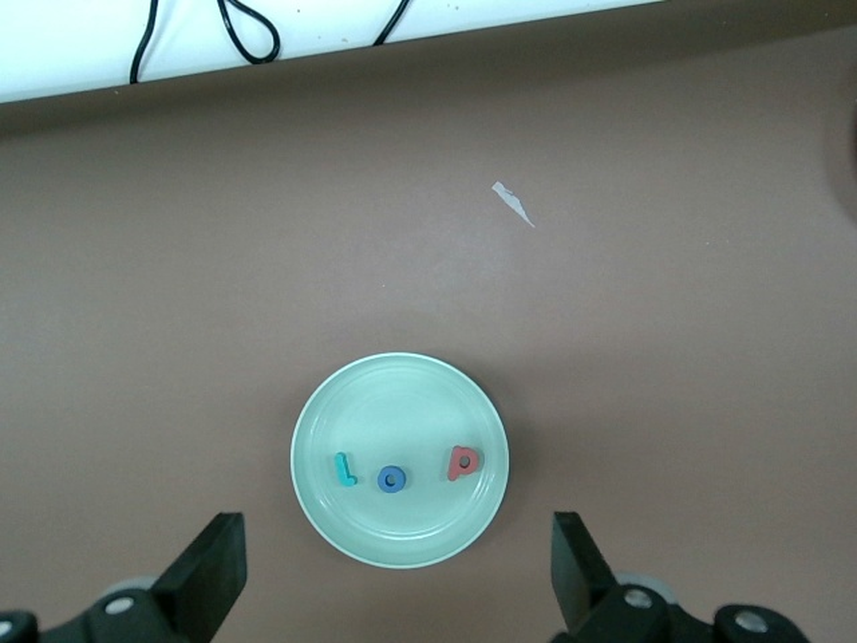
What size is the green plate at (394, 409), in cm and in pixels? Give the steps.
True size ≈ 19.7 cm
Edges: (291, 460), (508, 460)
Size in pixels = 508 − 291 = 217 px
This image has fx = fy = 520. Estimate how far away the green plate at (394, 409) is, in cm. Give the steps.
Distance from the camera = focal length × true size / size in pixels = 520 × 19.7 / 217 = 47.2 cm
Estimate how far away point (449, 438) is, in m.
0.485
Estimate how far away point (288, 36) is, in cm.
48.1
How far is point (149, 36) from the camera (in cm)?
48.0
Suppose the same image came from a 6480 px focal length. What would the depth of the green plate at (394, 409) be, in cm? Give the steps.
Distance from the camera = focal length × true size / size in pixels = 6480 × 19.7 / 217 = 588.3 cm
